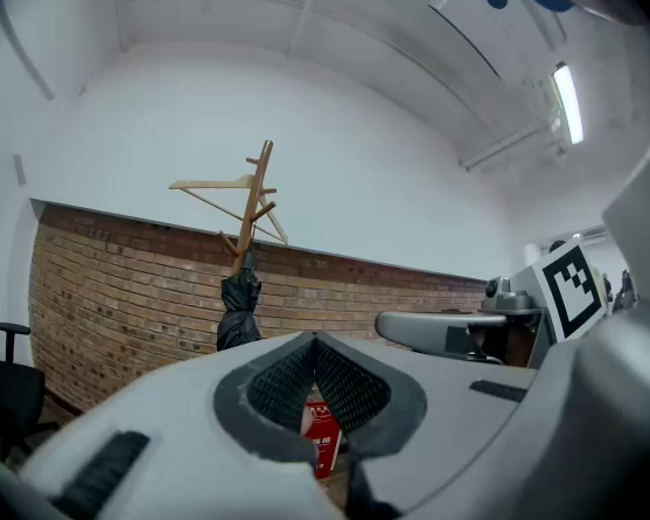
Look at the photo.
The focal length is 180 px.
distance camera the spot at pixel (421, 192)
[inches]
50.6 inches
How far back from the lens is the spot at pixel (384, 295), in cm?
116.8 centimetres
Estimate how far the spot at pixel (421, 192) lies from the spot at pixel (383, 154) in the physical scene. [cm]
43.8 centimetres
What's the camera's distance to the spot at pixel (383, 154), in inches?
46.0 inches
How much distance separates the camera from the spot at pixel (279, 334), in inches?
34.9 inches
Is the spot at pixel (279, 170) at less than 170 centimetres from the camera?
yes
